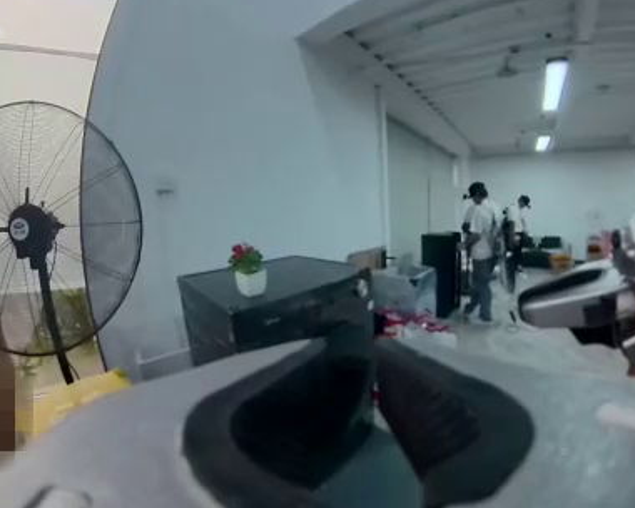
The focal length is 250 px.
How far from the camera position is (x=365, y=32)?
1562mm

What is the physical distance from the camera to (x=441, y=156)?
397.2cm

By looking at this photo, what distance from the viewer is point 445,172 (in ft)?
13.525

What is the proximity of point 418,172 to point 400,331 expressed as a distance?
2820mm

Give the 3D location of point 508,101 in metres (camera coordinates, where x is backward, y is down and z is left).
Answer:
(-2.341, -1.942, -2.483)

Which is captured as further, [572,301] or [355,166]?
[355,166]

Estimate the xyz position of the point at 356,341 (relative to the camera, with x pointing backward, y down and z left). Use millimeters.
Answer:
(-933, 334, -143)

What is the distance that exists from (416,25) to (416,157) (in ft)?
6.544

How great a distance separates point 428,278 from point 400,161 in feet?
5.230

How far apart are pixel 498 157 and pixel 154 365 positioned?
20.180 feet

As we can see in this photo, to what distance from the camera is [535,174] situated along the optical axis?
3.860 m

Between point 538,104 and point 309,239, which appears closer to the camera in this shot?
point 309,239

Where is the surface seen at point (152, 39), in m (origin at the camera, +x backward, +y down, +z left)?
(-0.854, -0.998, 0.842)

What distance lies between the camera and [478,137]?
3.927 m

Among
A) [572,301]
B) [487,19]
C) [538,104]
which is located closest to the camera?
[572,301]

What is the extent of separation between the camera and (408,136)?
3.006m

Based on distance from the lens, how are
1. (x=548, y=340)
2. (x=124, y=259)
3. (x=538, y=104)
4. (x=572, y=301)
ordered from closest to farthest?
(x=572, y=301) → (x=124, y=259) → (x=548, y=340) → (x=538, y=104)

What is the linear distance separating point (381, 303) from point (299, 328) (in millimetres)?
1498

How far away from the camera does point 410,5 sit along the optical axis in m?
1.184

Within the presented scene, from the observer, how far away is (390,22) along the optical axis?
1.401 metres

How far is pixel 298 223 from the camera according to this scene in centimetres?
165.8

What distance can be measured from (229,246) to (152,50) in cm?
108.0
